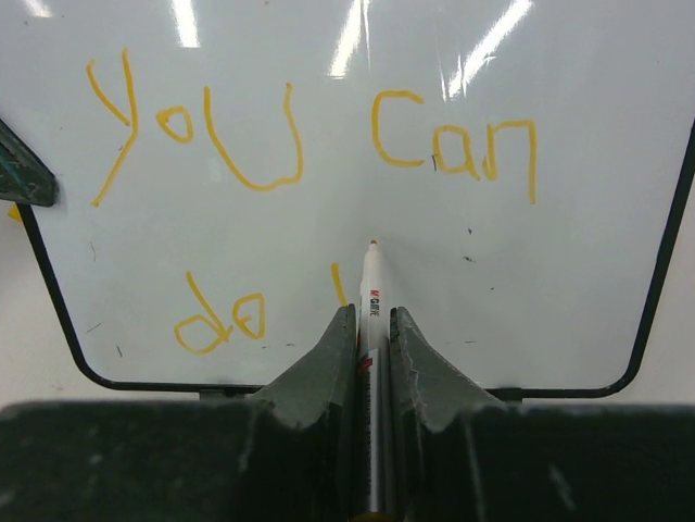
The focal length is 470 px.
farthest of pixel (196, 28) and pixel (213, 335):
Pixel (213, 335)
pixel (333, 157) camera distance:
20.6 cm
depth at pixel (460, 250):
21.9 cm
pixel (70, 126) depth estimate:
21.2 cm
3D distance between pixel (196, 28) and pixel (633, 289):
22.3 cm
